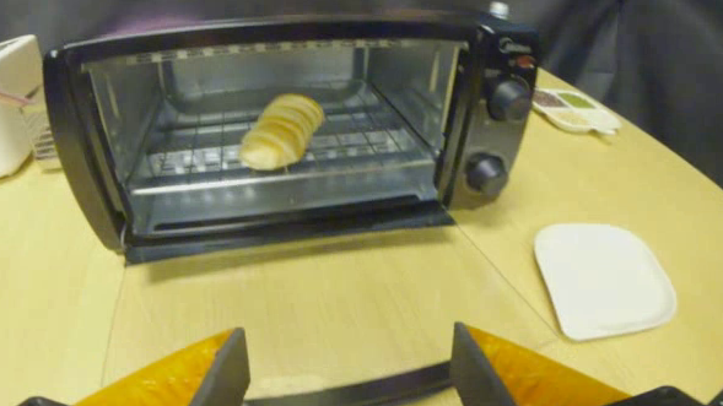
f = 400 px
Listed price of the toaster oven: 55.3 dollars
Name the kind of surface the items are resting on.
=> A light yellowish wood-look tabletop
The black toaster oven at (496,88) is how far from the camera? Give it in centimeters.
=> Looks like 27.4 cm.
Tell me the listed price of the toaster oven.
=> The toaster oven is listed at 55.3 dollars.
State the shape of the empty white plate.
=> The plate is square with rounded corners.
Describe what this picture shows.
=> An open black toaster oven with a piece of bread-like food on its rack stands on a light wooden surface, with a white plate to its right and orange-and-black gripper fingers in the foreground.
